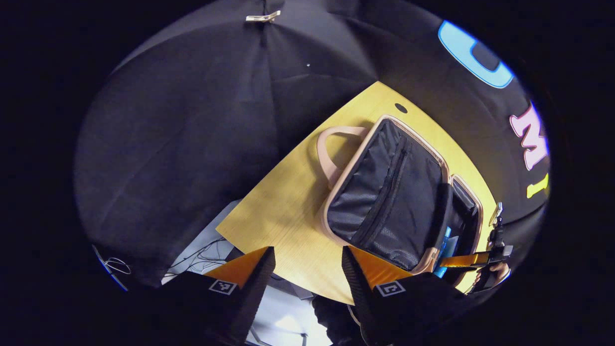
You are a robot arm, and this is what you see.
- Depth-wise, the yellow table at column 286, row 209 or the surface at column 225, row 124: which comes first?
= yellow table at column 286, row 209
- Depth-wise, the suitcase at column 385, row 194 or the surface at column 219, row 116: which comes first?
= suitcase at column 385, row 194
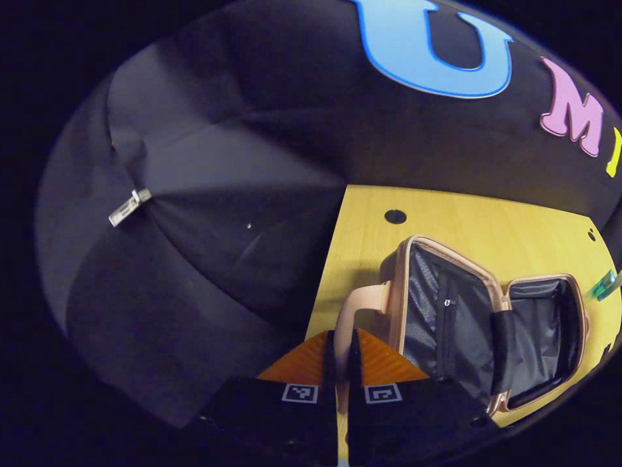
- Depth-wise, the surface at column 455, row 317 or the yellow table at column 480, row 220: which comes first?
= surface at column 455, row 317
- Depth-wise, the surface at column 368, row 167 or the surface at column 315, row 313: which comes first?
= surface at column 315, row 313
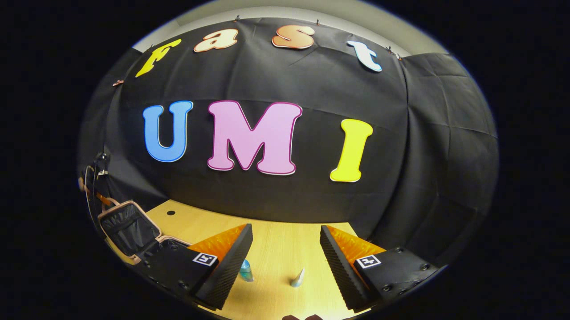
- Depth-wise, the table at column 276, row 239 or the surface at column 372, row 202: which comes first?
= table at column 276, row 239
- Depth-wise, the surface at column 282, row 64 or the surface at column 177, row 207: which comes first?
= surface at column 282, row 64
